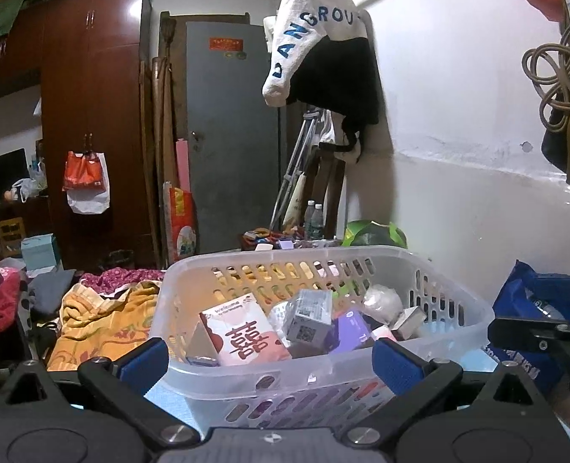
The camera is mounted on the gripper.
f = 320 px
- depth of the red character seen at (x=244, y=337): 0.24 meters.
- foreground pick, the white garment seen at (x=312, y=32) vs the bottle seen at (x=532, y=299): The bottle.
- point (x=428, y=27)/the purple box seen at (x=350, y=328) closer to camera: The purple box seen at (x=350, y=328).
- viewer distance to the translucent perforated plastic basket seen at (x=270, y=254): 0.35 meters.
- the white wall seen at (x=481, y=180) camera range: 0.78 meters.
